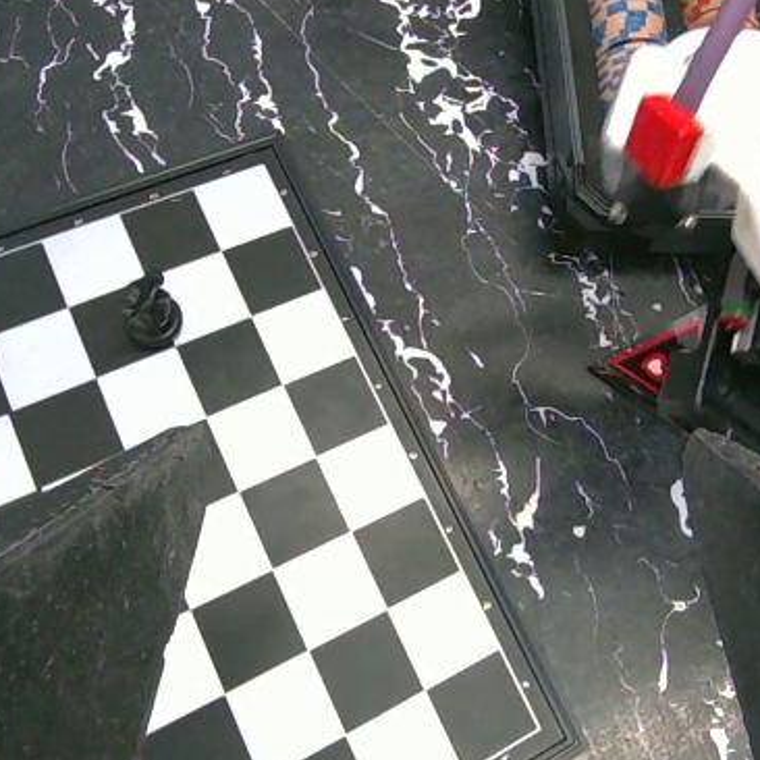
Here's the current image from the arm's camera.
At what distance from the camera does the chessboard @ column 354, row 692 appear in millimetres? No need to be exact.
326 mm
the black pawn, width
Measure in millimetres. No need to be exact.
23 mm
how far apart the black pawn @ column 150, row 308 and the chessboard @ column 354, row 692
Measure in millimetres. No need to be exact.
178 mm
